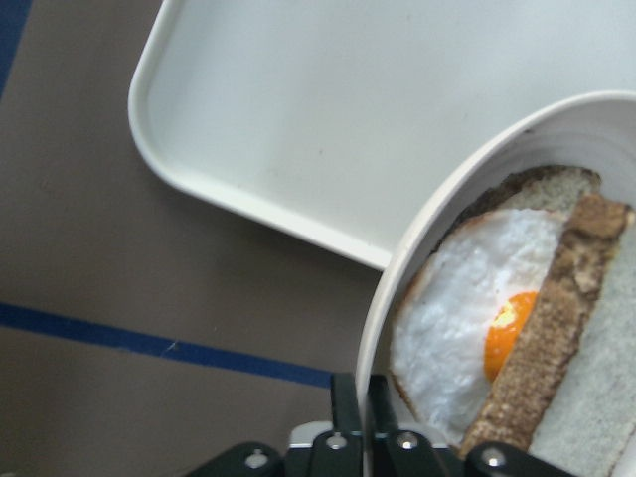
<question>real length of the egg?</question>
<answer>7.9 centimetres</answer>
<question>How far does the egg lie from the point of view of this shot?</question>
<answer>15.8 centimetres</answer>
